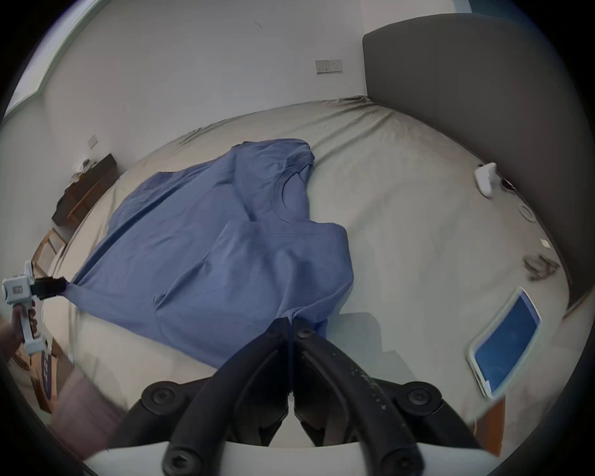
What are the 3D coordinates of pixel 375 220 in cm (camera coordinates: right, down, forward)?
(11.4, -2.5, 25.2)

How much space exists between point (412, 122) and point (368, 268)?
2.455ft

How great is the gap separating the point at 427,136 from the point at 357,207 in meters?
0.495

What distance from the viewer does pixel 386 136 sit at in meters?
0.463

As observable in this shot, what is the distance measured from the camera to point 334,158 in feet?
1.276

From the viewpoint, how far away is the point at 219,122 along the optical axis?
1064mm

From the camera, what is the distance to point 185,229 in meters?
0.280

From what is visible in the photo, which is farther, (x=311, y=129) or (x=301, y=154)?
(x=311, y=129)

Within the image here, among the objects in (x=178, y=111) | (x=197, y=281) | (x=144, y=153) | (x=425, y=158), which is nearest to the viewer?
(x=197, y=281)

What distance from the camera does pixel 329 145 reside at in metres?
0.444

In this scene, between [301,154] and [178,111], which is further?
[178,111]

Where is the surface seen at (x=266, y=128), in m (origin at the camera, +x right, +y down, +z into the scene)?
(-0.129, -0.459, 0.670)

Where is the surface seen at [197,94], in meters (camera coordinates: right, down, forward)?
(-0.715, -1.044, 0.917)

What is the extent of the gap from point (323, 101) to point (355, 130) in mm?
779

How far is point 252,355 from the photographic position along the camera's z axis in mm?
67

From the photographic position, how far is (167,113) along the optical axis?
959 mm

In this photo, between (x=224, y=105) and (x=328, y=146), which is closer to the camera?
(x=328, y=146)

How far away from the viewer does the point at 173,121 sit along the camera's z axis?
1021 mm

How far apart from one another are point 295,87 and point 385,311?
1.397 meters

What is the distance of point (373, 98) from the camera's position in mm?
898

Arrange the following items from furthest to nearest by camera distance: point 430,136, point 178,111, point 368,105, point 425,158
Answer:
point 178,111 > point 368,105 > point 430,136 > point 425,158

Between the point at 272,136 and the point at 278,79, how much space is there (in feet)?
2.695

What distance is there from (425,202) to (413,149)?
0.240 metres
